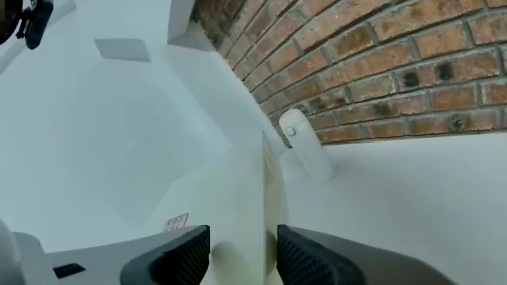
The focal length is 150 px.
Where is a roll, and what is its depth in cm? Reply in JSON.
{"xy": [304, 144], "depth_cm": 34.5}
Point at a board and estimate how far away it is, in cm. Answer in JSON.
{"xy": [233, 204], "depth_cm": 13.9}
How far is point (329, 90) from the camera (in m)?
0.38
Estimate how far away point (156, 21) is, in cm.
40.8
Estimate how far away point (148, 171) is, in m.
0.59
